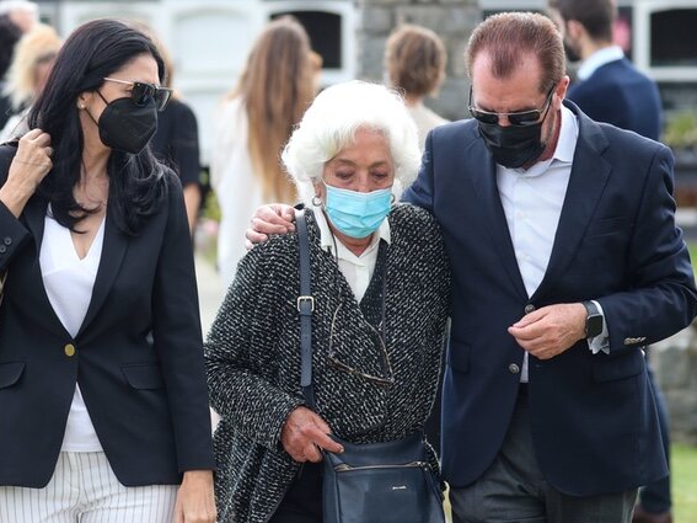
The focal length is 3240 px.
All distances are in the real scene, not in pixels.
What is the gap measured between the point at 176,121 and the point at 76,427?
22.5 ft

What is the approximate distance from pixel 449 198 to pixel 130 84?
1.06 metres

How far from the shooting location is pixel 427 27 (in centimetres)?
2291

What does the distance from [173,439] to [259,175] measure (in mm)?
6914

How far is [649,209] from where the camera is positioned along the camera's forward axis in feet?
25.1

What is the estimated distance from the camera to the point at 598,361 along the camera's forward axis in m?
7.69

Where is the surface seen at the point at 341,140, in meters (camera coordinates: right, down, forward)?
(-0.02, -0.28, 7.43)

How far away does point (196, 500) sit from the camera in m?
7.14

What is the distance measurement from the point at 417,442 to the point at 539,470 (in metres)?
0.36

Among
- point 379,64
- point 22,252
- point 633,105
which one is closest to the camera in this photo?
point 22,252

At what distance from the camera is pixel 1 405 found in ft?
22.8

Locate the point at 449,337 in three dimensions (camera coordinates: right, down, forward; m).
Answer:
(0.25, 0.19, 8.04)

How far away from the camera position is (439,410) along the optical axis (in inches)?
380

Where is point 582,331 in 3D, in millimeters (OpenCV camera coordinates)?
(531, 159, 7377)

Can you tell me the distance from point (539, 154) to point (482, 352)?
50 cm

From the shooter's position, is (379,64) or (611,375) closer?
(611,375)

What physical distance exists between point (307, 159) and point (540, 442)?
2.87 feet

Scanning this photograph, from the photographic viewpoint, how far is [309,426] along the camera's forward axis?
727 cm

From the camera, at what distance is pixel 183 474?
719 centimetres

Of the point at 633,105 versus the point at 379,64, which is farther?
the point at 379,64

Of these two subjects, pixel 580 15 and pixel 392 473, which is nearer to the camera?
pixel 392 473

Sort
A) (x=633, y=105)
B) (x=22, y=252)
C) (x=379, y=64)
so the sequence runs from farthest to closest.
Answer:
(x=379, y=64)
(x=633, y=105)
(x=22, y=252)

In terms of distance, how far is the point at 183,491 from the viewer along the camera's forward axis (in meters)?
7.16
